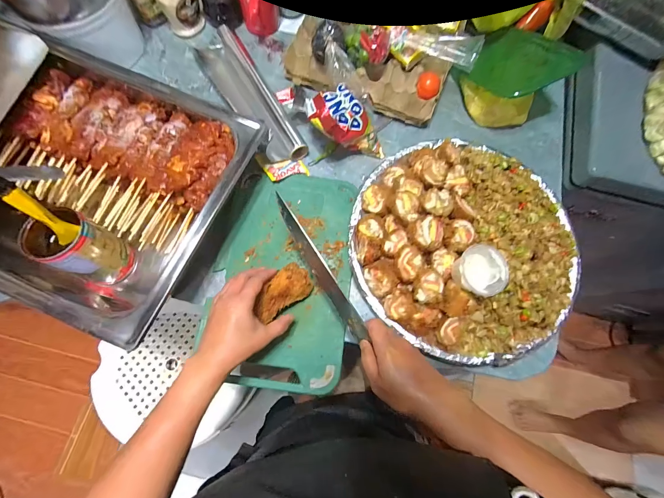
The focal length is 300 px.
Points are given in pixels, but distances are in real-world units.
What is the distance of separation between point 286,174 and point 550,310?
46.1cm

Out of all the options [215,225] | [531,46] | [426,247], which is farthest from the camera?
[531,46]

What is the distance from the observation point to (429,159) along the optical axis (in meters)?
0.47

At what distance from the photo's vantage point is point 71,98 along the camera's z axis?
464 mm

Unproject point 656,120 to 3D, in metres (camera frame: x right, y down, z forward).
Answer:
(0.534, -0.211, 0.492)

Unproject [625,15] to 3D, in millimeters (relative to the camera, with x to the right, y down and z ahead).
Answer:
(567, -451, 578)

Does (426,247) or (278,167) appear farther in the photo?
(278,167)

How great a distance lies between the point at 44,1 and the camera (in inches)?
17.86

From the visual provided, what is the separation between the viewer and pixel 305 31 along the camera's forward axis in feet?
1.84

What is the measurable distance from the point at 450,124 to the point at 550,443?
49.01 inches

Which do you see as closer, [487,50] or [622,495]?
[487,50]

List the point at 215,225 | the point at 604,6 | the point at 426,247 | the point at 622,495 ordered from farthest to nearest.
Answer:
1. the point at 622,495
2. the point at 604,6
3. the point at 215,225
4. the point at 426,247

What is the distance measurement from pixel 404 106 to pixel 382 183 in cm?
16.4

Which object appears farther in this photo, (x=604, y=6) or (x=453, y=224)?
(x=604, y=6)

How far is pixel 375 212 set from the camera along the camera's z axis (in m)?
0.46

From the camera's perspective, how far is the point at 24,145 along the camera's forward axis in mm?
460

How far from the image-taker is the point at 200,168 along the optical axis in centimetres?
41.9

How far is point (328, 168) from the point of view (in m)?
0.54

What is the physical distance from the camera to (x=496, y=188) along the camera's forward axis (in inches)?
18.85

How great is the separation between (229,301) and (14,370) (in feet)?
4.50

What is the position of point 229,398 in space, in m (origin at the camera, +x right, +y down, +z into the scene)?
(-0.204, 0.298, 0.588)

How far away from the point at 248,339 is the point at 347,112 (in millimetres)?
365

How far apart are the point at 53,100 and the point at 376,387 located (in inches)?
25.41
